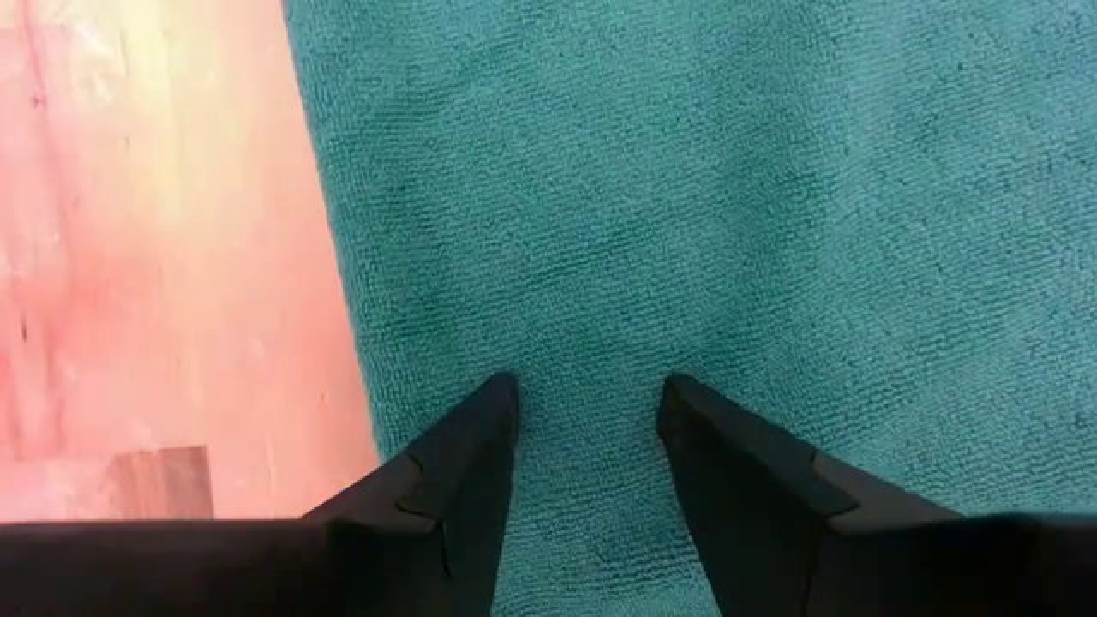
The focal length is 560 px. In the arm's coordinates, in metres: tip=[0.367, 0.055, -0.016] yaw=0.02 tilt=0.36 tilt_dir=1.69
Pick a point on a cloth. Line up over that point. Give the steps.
Cloth: at (720, 206)
Spot straight below the gripper: (601, 405)
Gap right in the picture ≈ 0.023 m
Gap up in the picture ≈ 0.039 m
Picture right, in the arm's axes = (cos(yaw), sin(yaw)) = (cos(0.02), sin(0.02)) = (1.000, 0.020)
Picture up, in the arm's axes = (-sin(yaw), cos(yaw)) = (-0.020, 1.000)
Move = gap right × picture right + gap up × picture up = 0.023 × (1.000, 0.020) + 0.039 × (-0.020, 1.000) = (0.022, 0.039) m
New position = tip + move = (0.367, 0.055) + (0.022, 0.039) = (0.389, 0.094) m
Distance to move = √(0.022² + 0.039²) = 0.045 m
Already lined up (within 0.02 m)? 0.045 ≥ 0.02, so no
